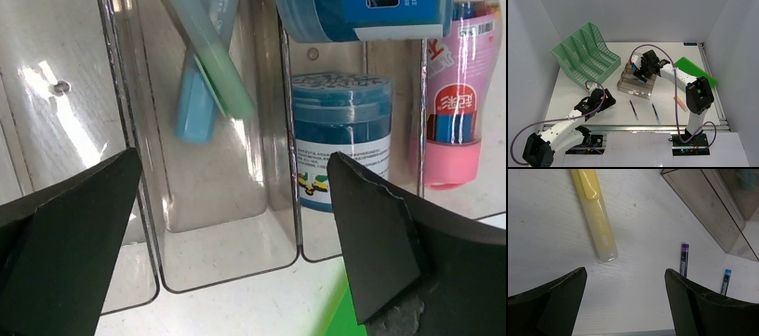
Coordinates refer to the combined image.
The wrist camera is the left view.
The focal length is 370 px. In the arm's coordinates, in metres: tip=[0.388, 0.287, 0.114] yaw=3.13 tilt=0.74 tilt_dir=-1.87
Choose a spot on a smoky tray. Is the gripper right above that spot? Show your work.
Smoky tray: pixel (25, 75)
Where the gripper would land: (207, 124)
Offset right in the picture ~ -0.102 m
Offset up in the picture ~ 0.029 m
Picture right, in the arm's axes = (cos(yaw), sin(yaw)) = (cos(3.13), sin(3.13)) = (-1.000, 0.012)
Picture up, in the arm's axes = (-sin(yaw), cos(yaw)) = (-0.012, -1.000)
Move = offset right * picture right + offset up * picture up = -0.102 * (-1.000, 0.012) + 0.029 * (-0.012, -1.000) = (0.102, -0.030) m
Goal = tip + move = (0.388, 0.287) + (0.102, -0.030) = (0.490, 0.257) m
Length of the move = sqrt(0.102**2 + (-0.030)**2) = 0.106 m
Lined up (within 0.02 m)? 0.106 >= 0.02, so no
